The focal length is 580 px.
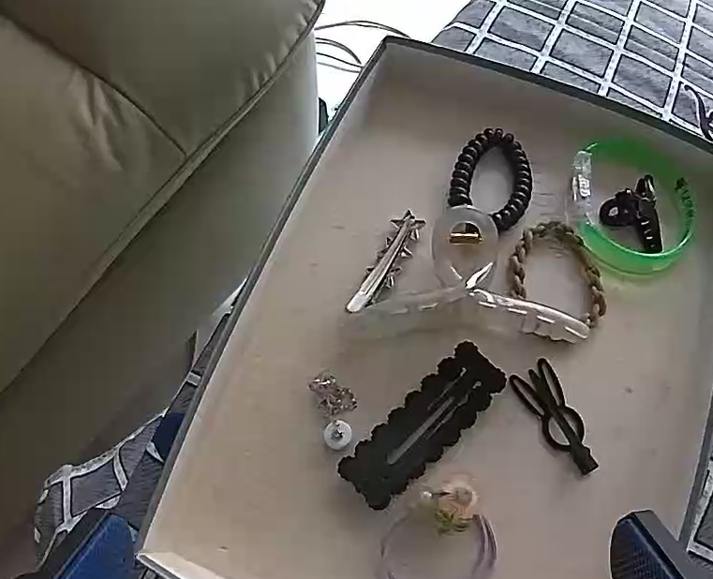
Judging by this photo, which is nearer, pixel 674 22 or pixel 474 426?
pixel 474 426

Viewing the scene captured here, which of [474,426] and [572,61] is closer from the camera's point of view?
[474,426]

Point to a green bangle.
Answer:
(627, 259)

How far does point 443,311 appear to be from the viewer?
25.6 centimetres

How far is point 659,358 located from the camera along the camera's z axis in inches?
10.03

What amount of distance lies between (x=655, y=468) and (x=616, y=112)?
18.7 cm

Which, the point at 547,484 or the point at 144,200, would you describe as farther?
the point at 144,200

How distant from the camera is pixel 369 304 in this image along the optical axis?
0.268 metres

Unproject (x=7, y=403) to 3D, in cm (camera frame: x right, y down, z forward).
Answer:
(-36.6, 11.0, 51.6)

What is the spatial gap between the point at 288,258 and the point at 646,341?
0.180m

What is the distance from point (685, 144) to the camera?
276 mm

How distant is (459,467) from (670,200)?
189 millimetres

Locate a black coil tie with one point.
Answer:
[489, 177]

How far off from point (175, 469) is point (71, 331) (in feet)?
1.264

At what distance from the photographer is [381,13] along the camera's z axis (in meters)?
1.149

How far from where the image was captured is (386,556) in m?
0.228

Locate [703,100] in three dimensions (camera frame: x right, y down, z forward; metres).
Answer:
(0.227, -0.131, 0.320)

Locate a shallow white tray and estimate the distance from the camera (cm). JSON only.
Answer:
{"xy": [262, 514], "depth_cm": 23.9}

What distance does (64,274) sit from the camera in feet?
1.570

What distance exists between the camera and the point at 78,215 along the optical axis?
0.459 m

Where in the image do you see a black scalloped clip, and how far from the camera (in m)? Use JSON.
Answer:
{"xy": [423, 425], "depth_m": 0.244}

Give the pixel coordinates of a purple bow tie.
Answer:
(440, 556)
